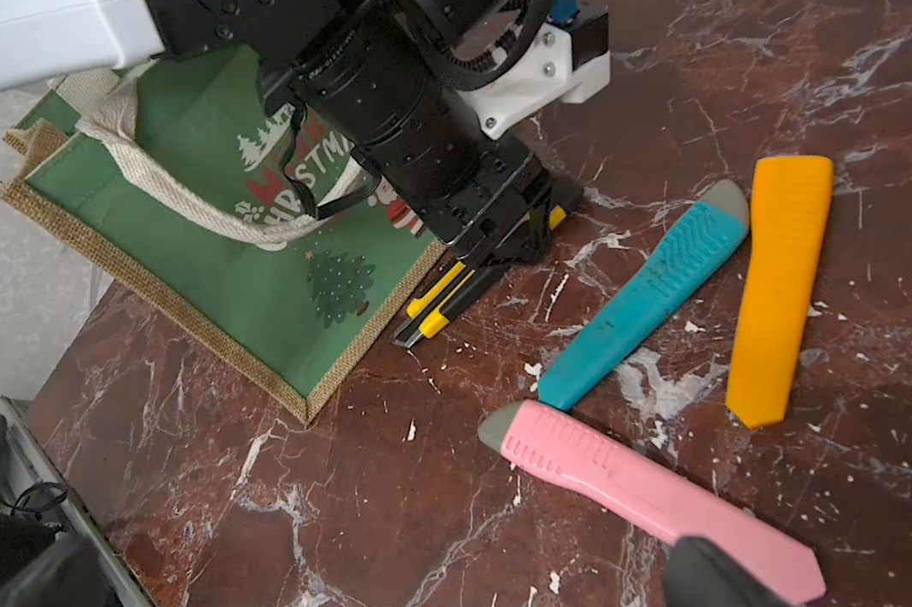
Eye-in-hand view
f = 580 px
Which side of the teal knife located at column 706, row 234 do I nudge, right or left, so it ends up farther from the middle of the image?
left

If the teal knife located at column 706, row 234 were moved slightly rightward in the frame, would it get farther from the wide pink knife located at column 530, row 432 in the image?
yes

